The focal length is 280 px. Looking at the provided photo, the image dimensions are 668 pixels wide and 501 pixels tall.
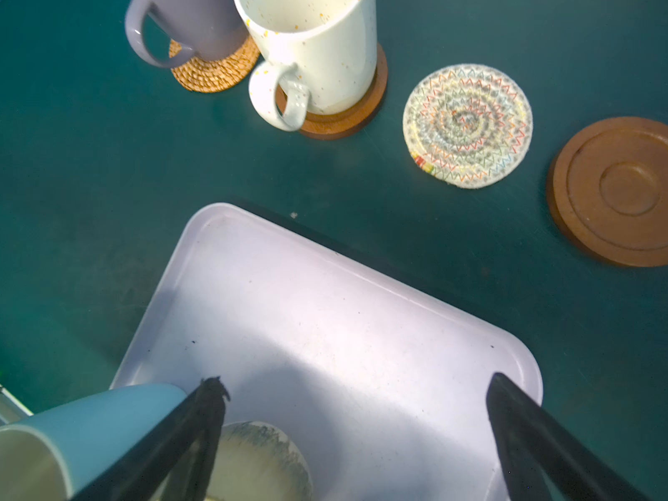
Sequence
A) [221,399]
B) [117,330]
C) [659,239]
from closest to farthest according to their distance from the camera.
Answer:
[221,399], [659,239], [117,330]

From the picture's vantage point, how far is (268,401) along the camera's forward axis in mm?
241

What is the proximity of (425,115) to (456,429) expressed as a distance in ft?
0.78

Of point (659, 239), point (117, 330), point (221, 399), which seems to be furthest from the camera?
point (117, 330)

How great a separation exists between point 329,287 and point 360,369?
0.215ft

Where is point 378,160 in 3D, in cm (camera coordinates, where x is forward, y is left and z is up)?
(24.8, -4.1, 7.7)

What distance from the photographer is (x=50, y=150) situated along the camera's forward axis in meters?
0.32

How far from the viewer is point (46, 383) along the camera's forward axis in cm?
28.6

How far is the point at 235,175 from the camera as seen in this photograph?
274mm

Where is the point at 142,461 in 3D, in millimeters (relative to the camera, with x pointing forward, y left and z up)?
(65, 40, -42)

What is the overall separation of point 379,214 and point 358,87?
0.10m

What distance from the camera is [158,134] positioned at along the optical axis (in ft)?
0.97

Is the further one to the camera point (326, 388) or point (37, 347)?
point (37, 347)

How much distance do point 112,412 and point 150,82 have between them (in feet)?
0.98

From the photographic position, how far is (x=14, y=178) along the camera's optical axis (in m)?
0.33

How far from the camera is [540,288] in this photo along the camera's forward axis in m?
0.21

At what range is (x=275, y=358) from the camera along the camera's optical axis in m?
0.24

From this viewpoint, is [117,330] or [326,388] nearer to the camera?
[326,388]

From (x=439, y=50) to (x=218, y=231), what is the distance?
0.26 metres

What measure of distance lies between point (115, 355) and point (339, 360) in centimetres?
20.8

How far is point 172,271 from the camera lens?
0.867ft

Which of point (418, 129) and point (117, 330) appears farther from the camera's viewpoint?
point (117, 330)

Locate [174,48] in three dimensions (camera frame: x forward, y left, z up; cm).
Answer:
(30.1, 17.2, 20.5)
